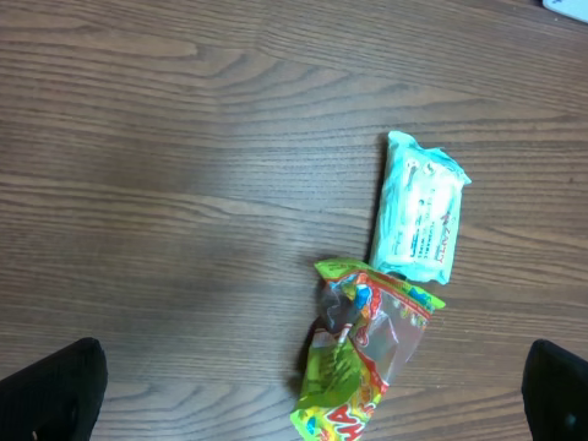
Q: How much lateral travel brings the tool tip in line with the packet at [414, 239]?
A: 4 in to the right, more or less.
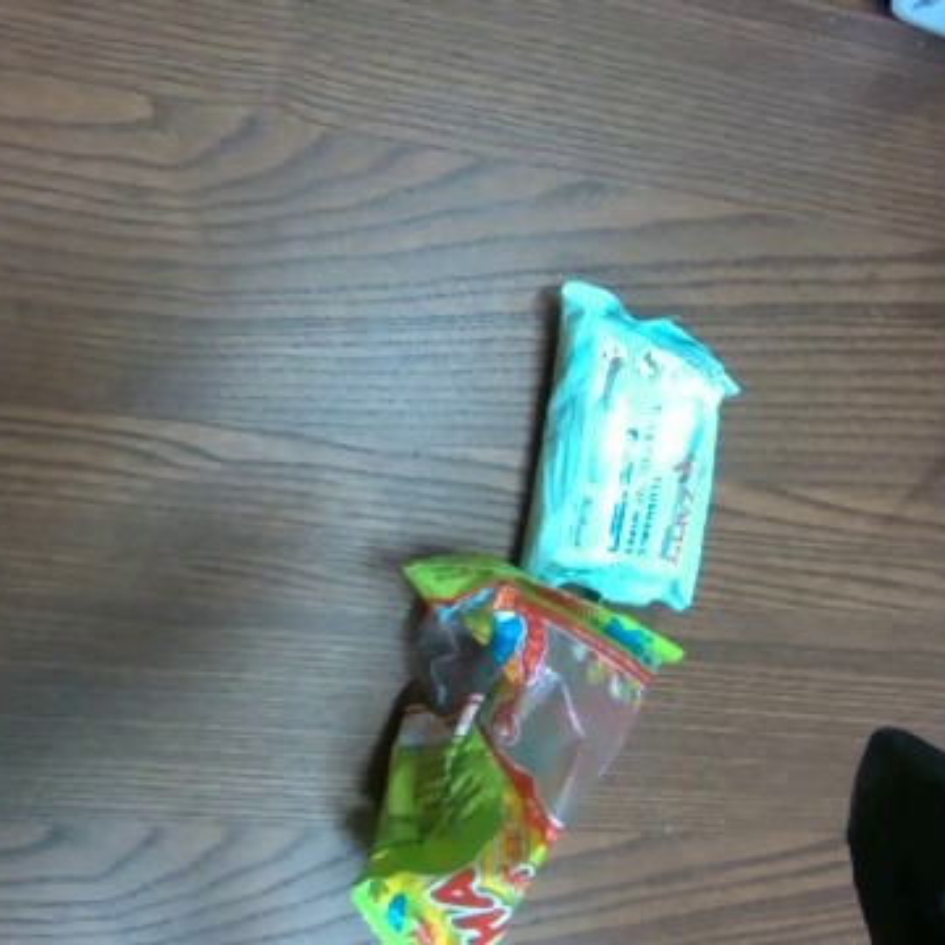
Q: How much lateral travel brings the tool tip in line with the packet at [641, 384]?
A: 4 in to the right, more or less.
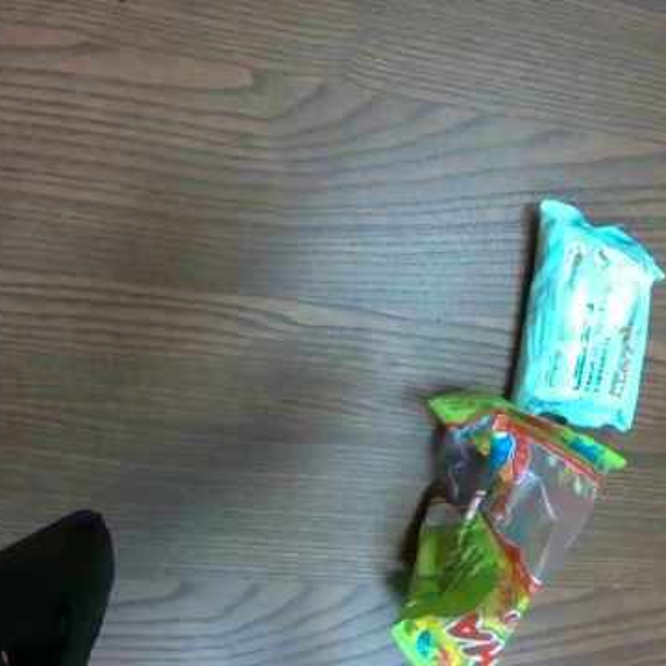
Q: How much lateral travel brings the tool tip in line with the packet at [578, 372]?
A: 4 in to the right, more or less.
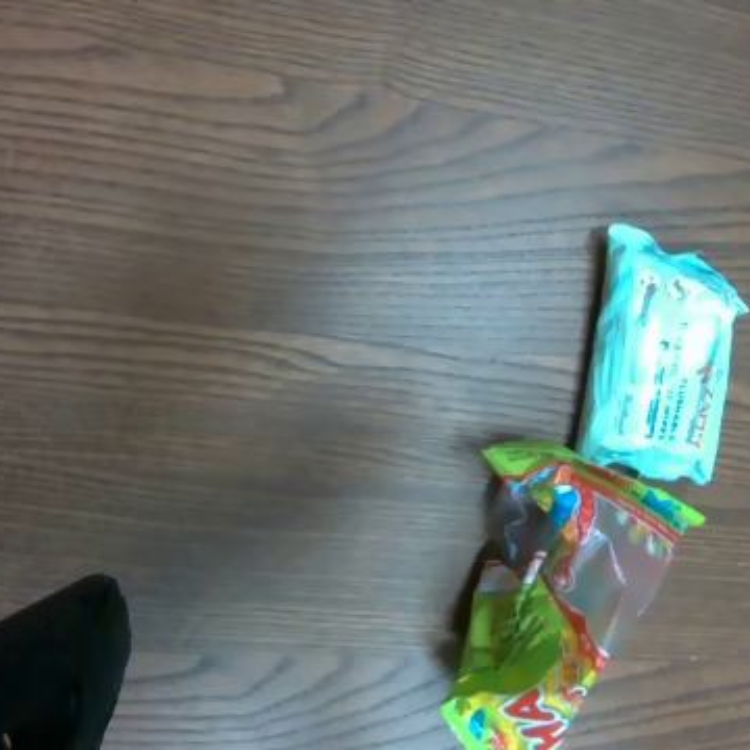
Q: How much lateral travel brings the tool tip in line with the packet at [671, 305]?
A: 4 in to the right, more or less.
